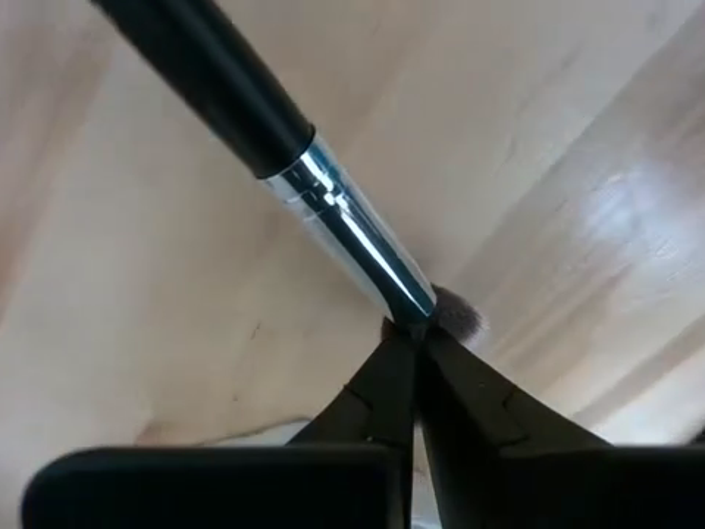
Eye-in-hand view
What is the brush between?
The brush is between the black jaws of the gripper.

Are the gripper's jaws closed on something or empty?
Closed on a brush

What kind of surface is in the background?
A light wooden surface

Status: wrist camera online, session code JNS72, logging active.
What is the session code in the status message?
The session code is JNS72.

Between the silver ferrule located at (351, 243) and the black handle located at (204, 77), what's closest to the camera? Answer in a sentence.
For the silver ferrule located at (351, 243) versus the black handle located at (204, 77), closer to the camera is the black handle.

